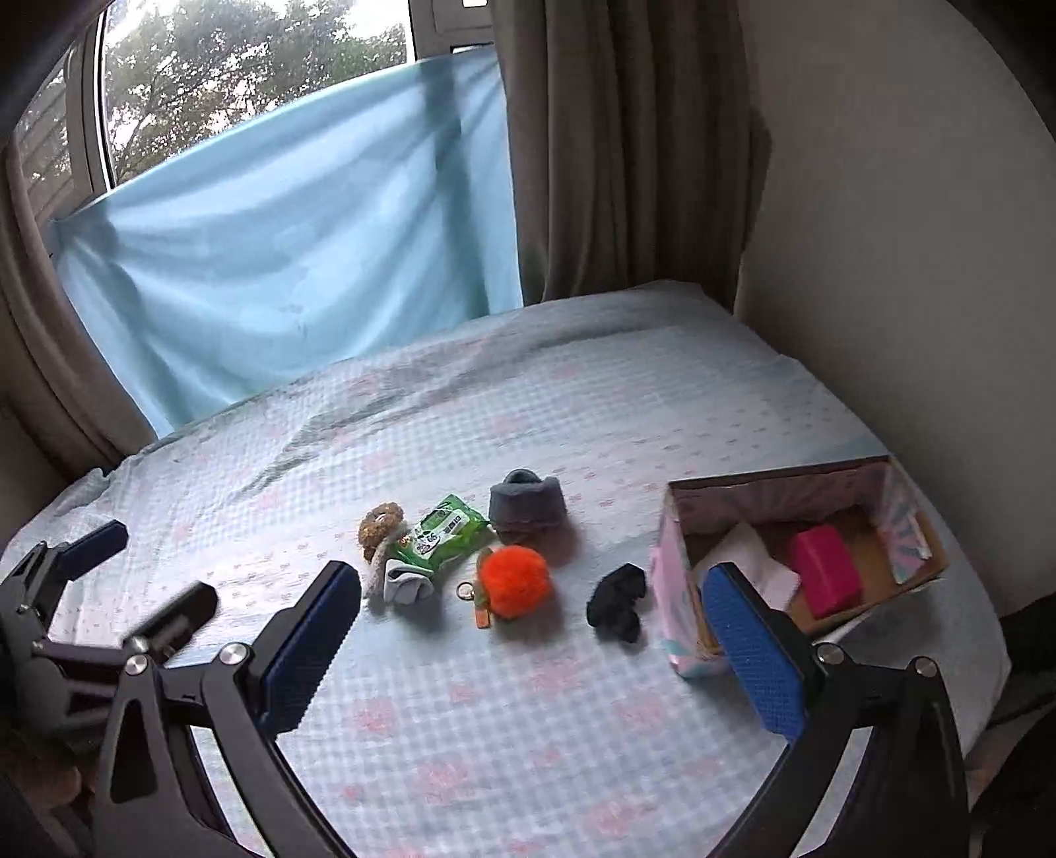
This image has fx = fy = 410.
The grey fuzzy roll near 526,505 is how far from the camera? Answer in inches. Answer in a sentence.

The grey fuzzy roll near 526,505 appears at a camera distance of 16.3 inches.

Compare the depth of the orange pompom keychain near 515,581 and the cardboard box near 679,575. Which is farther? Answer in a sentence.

Of the orange pompom keychain near 515,581 and the cardboard box near 679,575, the one sitting further away is the orange pompom keychain.

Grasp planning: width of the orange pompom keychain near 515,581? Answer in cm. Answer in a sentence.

The orange pompom keychain near 515,581 has a width of 6.5 centimetres.

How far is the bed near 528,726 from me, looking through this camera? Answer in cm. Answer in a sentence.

The estimated depth of the bed near 528,726 from the camera is 31.1 centimetres.

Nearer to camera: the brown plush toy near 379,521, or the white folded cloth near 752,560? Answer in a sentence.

Between the brown plush toy near 379,521 and the white folded cloth near 752,560, the one closer to the camera is the white folded cloth.

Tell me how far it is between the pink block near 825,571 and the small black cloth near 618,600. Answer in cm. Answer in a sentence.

The straight-line distance between the pink block near 825,571 and the small black cloth near 618,600 is 22.7 centimetres.

